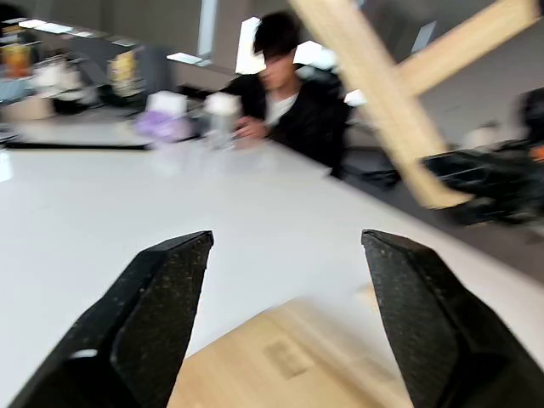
Along the viewing direction, how far away is the surface at (507, 182)?
=> 207 mm.
What's the distance to the surface at (423, 246) from the camera position?
=> 73 mm.
Of the surface at (246, 378) and the surface at (398, 241), which lies nearer to the camera?
=> The surface at (398, 241).
Who's closer to the camera, the surface at (393, 302) or the surface at (498, 377)?
=> The surface at (498, 377).
How far into the scene is the surface at (394, 310), counting from the camera?
=> 74 mm.
